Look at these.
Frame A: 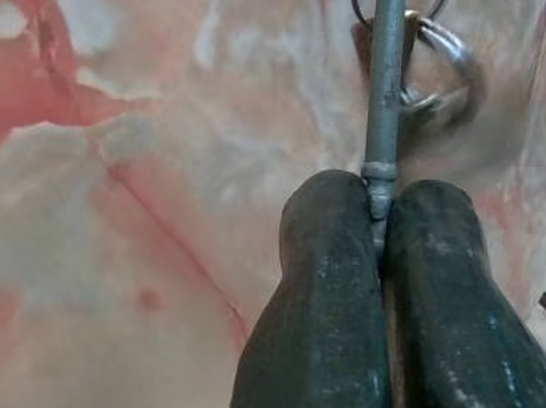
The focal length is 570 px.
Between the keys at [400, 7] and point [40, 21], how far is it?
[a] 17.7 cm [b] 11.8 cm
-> [b] 11.8 cm
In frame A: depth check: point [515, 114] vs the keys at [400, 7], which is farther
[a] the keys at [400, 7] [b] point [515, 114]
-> [b] point [515, 114]
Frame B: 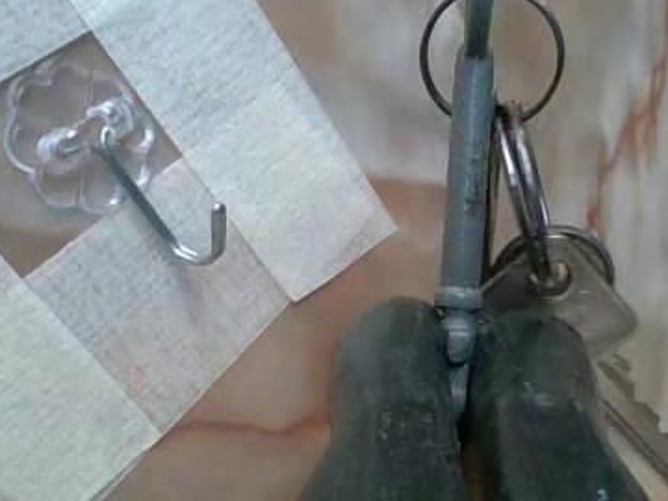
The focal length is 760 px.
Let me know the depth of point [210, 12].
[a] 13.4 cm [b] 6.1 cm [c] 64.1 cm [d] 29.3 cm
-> [a] 13.4 cm
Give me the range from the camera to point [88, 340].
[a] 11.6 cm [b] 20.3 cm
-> [a] 11.6 cm
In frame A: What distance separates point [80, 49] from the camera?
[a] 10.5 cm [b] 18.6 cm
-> [b] 18.6 cm
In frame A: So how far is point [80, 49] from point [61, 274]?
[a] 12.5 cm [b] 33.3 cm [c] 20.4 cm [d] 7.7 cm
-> [d] 7.7 cm
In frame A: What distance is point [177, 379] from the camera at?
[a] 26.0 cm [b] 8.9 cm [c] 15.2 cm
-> [a] 26.0 cm
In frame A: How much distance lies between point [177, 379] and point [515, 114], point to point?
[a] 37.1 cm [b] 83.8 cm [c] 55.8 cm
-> [a] 37.1 cm
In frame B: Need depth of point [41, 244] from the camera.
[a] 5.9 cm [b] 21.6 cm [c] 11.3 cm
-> [c] 11.3 cm
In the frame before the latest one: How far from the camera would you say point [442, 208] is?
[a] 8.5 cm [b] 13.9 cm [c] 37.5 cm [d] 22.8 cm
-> [a] 8.5 cm
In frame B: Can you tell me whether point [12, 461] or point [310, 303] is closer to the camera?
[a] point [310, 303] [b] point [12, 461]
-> [b] point [12, 461]
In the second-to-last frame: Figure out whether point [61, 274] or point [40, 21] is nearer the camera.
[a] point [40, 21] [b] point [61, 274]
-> [a] point [40, 21]
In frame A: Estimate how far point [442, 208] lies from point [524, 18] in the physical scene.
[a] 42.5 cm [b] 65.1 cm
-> [a] 42.5 cm
